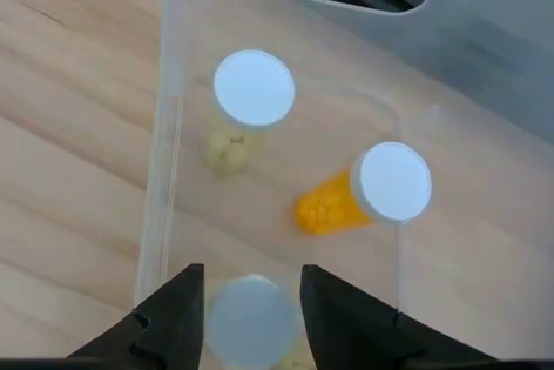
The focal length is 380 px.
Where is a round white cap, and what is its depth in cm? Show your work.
Position in the image: (251, 318)
Edge pixels: (218, 291), (282, 355)
Apparent size = sqrt((282 - 218)**2 + (355 - 291)**2) = 91 px
Real size ~ 2.3 cm
Depth = focal length * real size / apparent size = 380 * 2.3 / 91 = 9.6 cm
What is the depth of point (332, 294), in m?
0.08
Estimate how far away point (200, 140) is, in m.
0.19
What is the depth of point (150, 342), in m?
0.06
